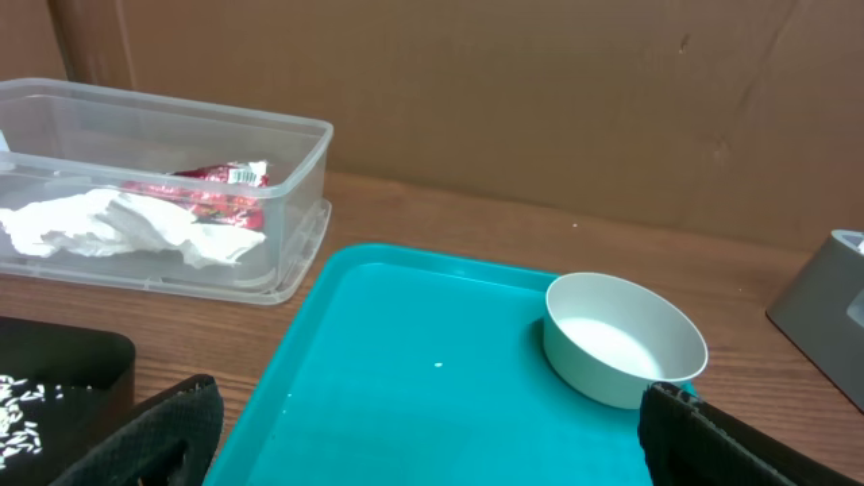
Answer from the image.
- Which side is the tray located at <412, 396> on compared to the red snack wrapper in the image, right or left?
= right
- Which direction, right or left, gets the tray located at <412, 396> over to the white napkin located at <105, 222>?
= left
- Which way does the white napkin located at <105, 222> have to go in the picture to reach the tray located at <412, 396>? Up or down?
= down
